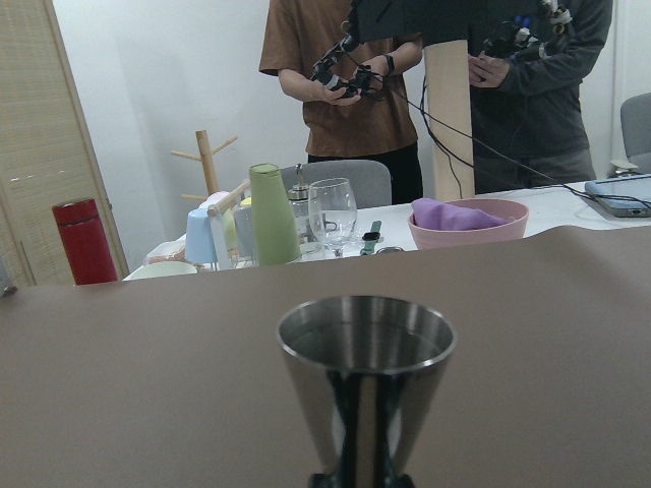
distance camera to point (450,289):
0.516 m
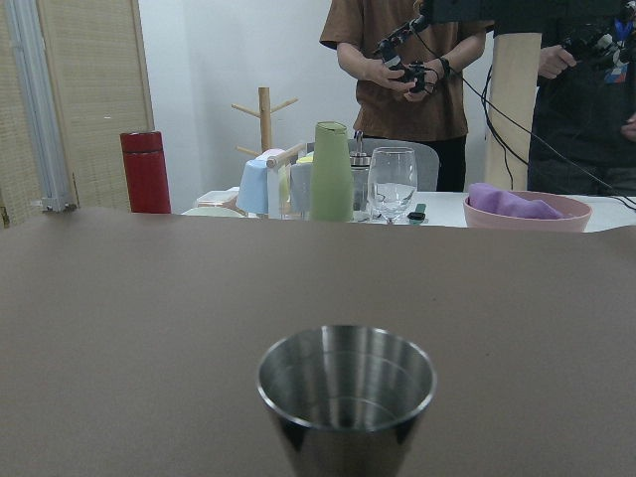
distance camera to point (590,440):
0.253 m
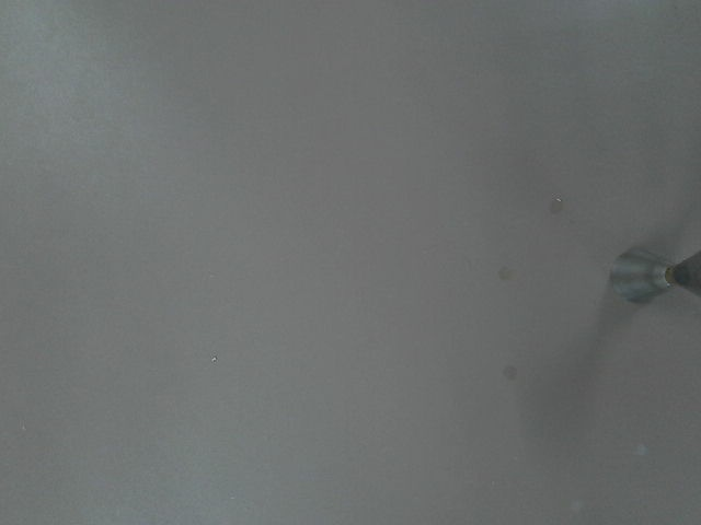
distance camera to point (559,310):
0.395 m
